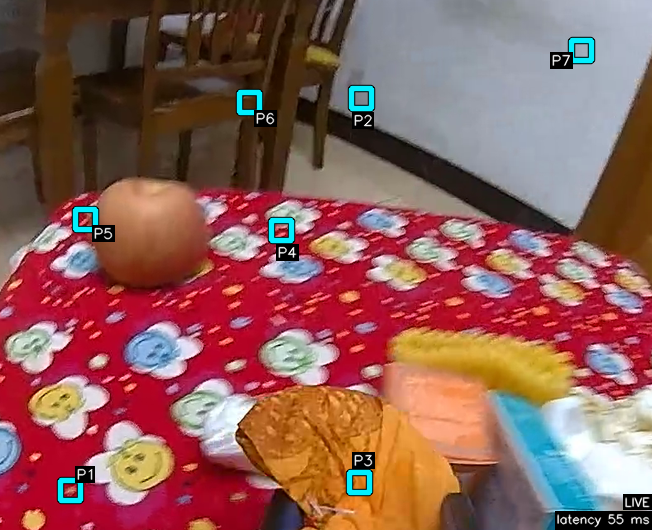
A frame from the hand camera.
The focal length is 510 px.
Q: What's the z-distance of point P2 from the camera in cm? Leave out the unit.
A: 218.5
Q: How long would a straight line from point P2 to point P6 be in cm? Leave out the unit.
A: 102.1
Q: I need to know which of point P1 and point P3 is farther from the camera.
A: point P1
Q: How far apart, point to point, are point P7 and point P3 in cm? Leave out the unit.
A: 177.9
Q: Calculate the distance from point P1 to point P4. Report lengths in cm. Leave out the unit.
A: 24.8
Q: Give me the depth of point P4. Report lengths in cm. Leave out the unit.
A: 38.6
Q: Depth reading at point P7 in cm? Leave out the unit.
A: 146.1
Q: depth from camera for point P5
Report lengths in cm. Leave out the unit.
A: 36.4
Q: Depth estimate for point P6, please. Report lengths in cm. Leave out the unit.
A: 127.7
